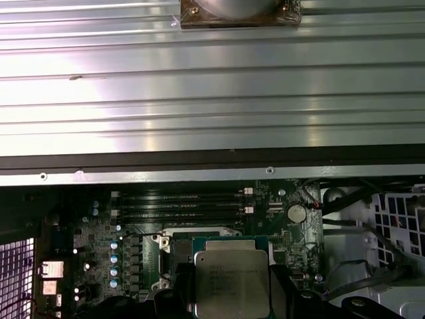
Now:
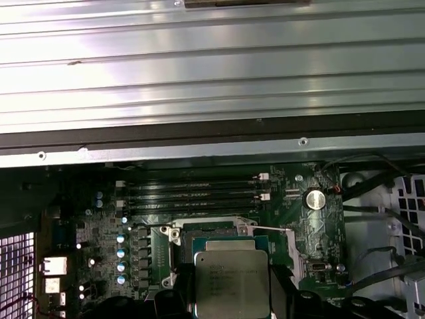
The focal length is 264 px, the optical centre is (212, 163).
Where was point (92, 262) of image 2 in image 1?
[87, 266]
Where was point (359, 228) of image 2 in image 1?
[338, 240]
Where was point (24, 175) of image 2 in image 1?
[27, 188]
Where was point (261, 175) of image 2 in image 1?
[246, 189]
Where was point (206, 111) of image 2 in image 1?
[198, 127]
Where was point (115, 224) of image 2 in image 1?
[110, 231]
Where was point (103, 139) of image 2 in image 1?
[97, 164]
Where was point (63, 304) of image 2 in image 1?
[59, 305]
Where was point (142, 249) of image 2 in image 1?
[134, 255]
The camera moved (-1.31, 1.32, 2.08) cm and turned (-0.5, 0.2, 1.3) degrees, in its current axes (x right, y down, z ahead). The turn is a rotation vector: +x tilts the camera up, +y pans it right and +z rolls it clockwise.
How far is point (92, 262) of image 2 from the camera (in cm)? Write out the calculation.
Same point in image 1: (87, 266)
Lens distortion: small
Without the rotation = (87, 266) rotated by (0.5, -0.2, -1.3) degrees = (89, 266)
Disparity in y = 266 − 262 = 4 px, too small to triangulate
Depth ≈ 26.8 cm
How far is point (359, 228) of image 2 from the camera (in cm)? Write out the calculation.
Same point in image 1: (338, 240)
Lens distortion: small
Without the rotation = (338, 240) rotated by (0.5, -0.2, -1.3) degrees = (338, 235)
Disparity in x = 338 − 359 = -21 px
Pixels from centre = 338 − 212 = 126 px
Depth = (focal length × move right − pixels from centre × move ahead) ÷ disparity = (264 × (-1.31) − 126 × 2.08) ÷ (-21) = (-345.84 − 262.08) ÷ (-21) = -607.92 ÷ (-21) = 28.9 cm
